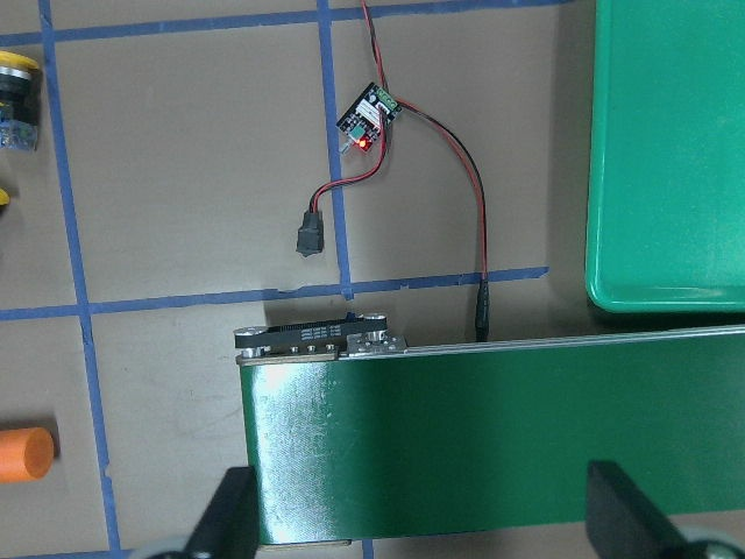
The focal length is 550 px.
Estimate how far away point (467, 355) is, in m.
0.417
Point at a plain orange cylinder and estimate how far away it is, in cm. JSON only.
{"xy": [27, 448], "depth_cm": 47.5}
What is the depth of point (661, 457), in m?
0.433
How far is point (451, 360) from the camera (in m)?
0.417
